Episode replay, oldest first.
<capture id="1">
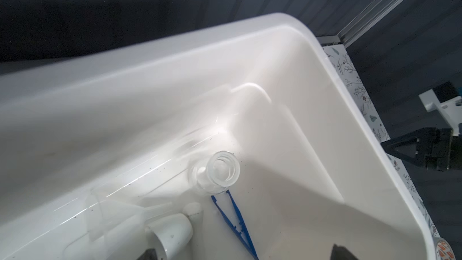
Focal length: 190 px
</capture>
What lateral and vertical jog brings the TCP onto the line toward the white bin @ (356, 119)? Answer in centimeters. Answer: 9.7 to the right, 3.5 up
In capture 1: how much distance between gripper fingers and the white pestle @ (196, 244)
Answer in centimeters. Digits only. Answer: 16.6
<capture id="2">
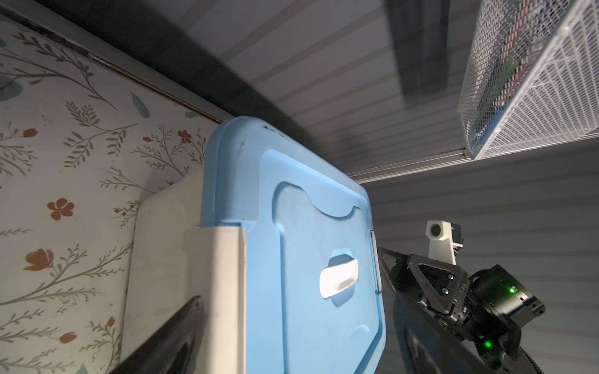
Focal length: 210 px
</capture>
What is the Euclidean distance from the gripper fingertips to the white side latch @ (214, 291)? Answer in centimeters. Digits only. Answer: 4.3
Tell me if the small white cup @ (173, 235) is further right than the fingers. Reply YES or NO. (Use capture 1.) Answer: NO
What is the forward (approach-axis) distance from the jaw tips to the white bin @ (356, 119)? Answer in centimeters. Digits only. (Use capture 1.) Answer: 9.5
